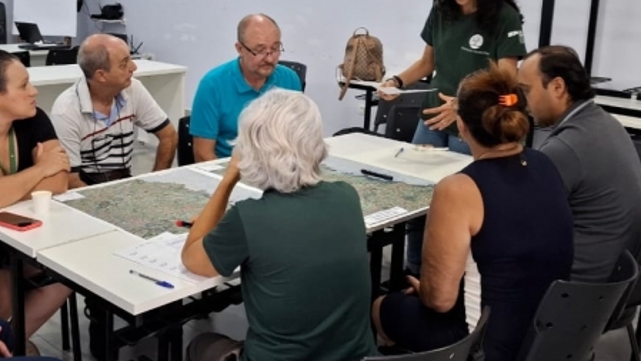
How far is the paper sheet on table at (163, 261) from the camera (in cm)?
195.8
